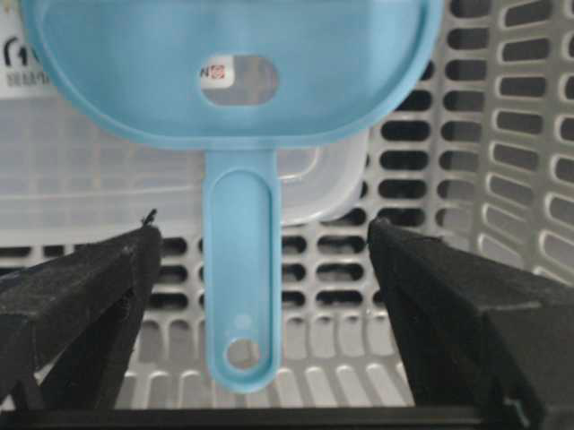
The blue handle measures 2.6 centimeters across.
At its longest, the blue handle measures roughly 8.1 centimeters.
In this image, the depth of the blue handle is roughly 19.1 centimeters.
